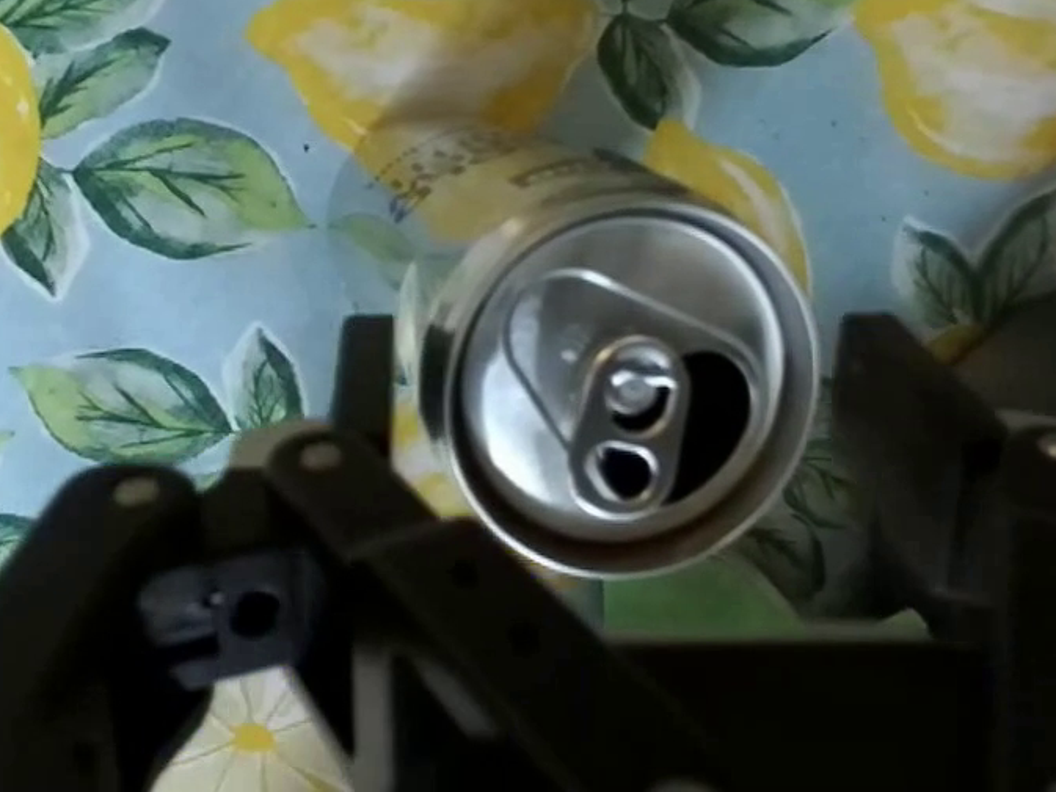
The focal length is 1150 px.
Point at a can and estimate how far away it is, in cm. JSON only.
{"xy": [603, 311], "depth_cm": 15.8}
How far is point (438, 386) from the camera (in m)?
0.156
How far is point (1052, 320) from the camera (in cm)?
33.0
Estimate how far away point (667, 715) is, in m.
0.076
